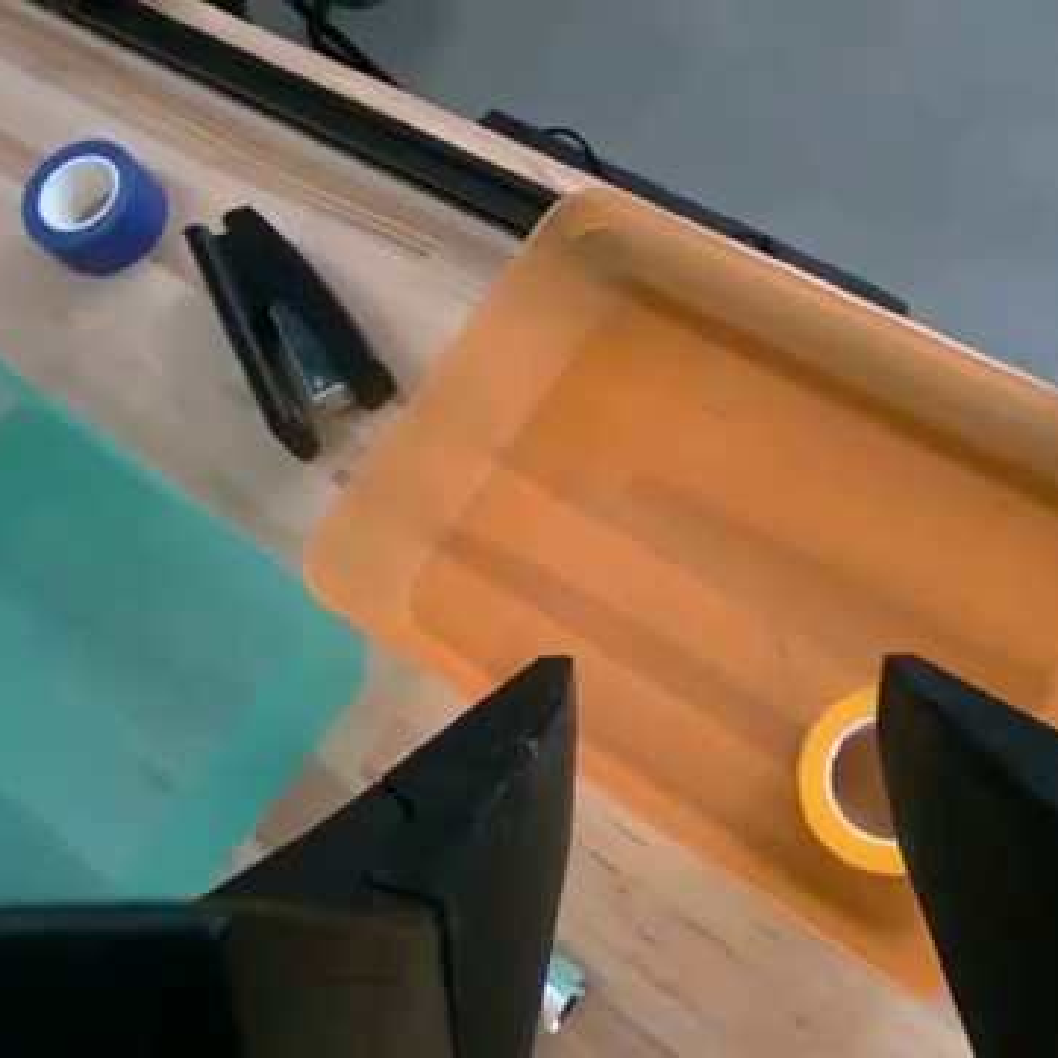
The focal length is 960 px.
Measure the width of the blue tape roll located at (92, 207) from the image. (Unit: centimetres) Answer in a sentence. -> Edge to edge, the blue tape roll located at (92, 207) spans 7.0 cm.
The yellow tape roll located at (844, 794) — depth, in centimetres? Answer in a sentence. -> From where the picture was taken, the yellow tape roll located at (844, 794) is about 34.0 cm away.
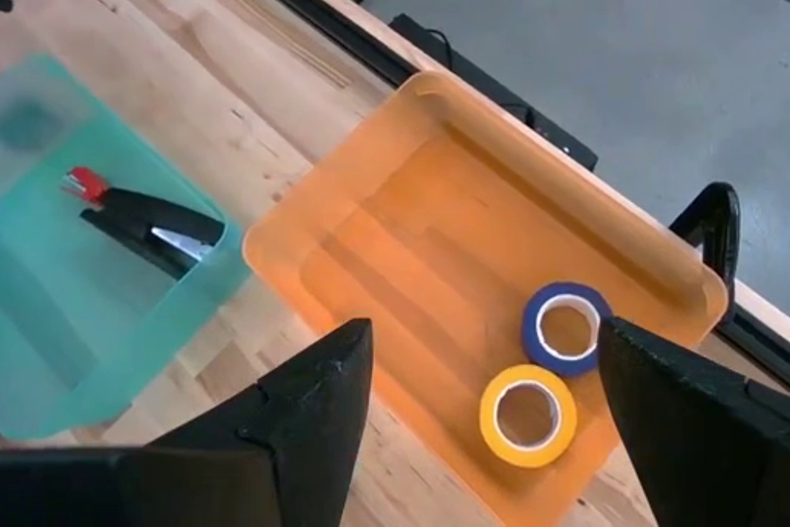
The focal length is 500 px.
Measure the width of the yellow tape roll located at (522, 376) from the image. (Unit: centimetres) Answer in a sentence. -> Edge to edge, the yellow tape roll located at (522, 376) spans 6.0 cm.
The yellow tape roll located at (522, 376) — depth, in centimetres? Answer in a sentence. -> From where the picture was taken, the yellow tape roll located at (522, 376) is about 31.9 cm away.
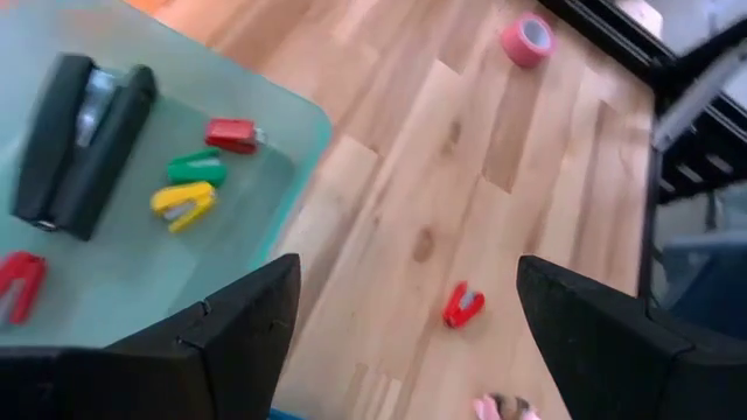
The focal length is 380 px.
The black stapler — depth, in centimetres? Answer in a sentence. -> From where the picture was taken, the black stapler is about 24.9 cm away.
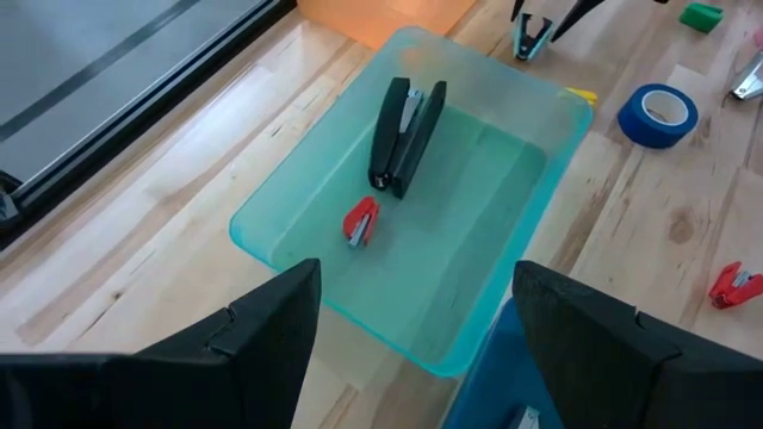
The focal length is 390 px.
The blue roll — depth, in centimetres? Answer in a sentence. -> From where the picture was taken, the blue roll is about 37.1 cm away.
